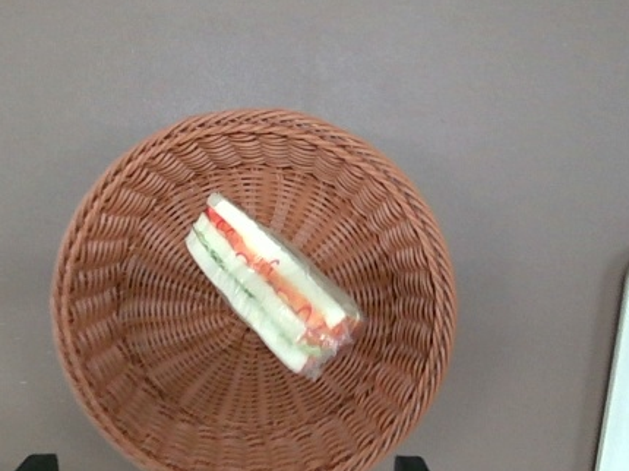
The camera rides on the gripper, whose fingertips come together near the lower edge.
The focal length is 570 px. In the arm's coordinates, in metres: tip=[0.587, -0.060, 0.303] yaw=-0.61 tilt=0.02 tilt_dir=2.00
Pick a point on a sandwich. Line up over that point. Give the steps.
Sandwich: at (272, 285)
Going straight down, the gripper lands at: (258, 318)
Offset right in the image ≈ 0.010 m
Offset up in the image ≈ 0.019 m
Image right, in the arm's axes = (cos(yaw), sin(yaw)) = (cos(-0.61), sin(-0.61)) = (0.820, -0.573)
Image up, in the arm's axes = (-sin(yaw), cos(yaw)) = (0.573, 0.820)
Move = offset right · image right + offset up · image up = 0.010 · (0.820, -0.573) + 0.019 · (0.573, 0.820) = (0.019, 0.010) m
Target = tip + move = (0.587, -0.060) + (0.019, 0.010) = (0.606, -0.050) m
Length of the move = √(0.019² + 0.010²) = 0.021 m
Lined up before moving (within 0.02 m)? 0.021 ≥ 0.02, so no
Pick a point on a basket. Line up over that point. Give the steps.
Basket: at (123, 363)
Going straight down, the gripper lands at: (258, 318)
Offset right in the image ≈ -0.113 m
Offset up in the image ≈ -0.058 m
Image right, in the arm's axes = (cos(yaw), sin(yaw)) = (cos(-0.61), sin(-0.61)) = (0.820, -0.573)
Image up, in the arm's axes = (-sin(yaw), cos(yaw)) = (0.573, 0.820)
Move = offset right · image right + offset up · image up = -0.113 · (0.820, -0.573) + (-0.058) · (0.573, 0.820) = (-0.126, 0.017) m
Target = tip + move = (0.587, -0.060) + (-0.126, 0.017) = (0.461, -0.043) m
Length of the move = √((-0.126)² + 0.017²) = 0.127 m
Lined up before moving (within 0.02 m)? 0.127 ≥ 0.02, so no
